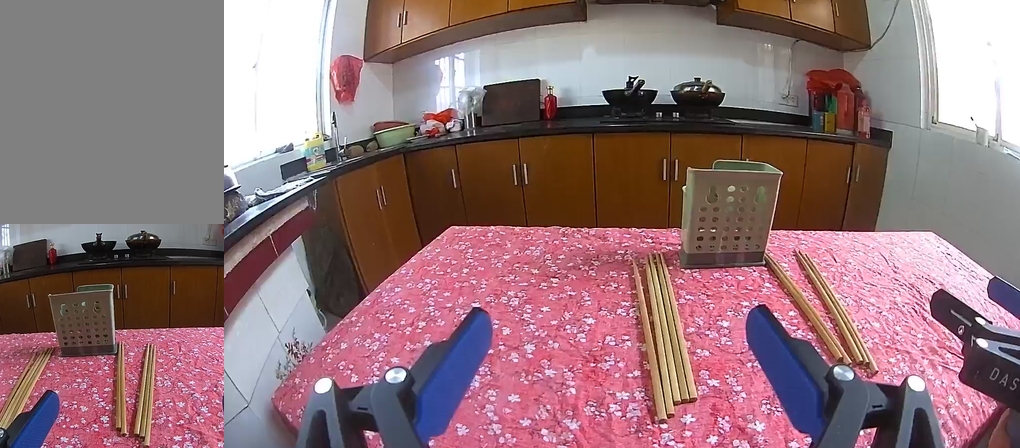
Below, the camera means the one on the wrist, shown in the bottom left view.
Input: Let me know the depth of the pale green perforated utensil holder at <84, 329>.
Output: 0.42 m or so.
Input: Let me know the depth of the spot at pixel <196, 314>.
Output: 1.56 m or so.
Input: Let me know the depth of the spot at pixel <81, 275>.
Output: 1.47 m or so.
